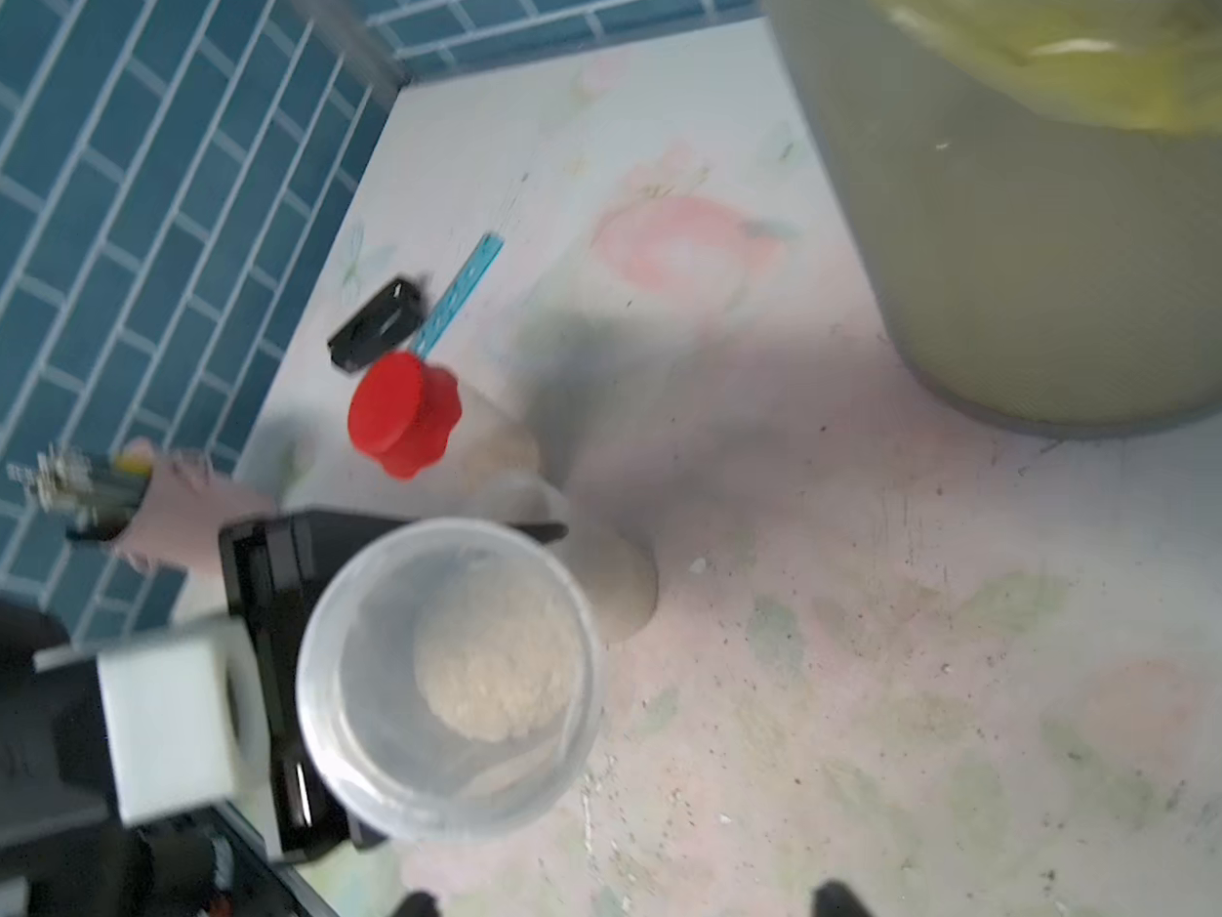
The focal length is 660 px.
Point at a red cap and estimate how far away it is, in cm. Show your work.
Position in the image: (401, 418)
Edges: (379, 464), (426, 364)
Size in the image = sqrt((426 - 379)^2 + (464 - 364)^2) = 110 px
Real size ≈ 6.3 cm
Distance = focal length * real size / size in the image = 660 * 6.3 / 110 = 37.8 cm
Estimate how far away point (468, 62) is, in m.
0.740
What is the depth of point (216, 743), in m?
0.128
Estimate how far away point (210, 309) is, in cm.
71.9
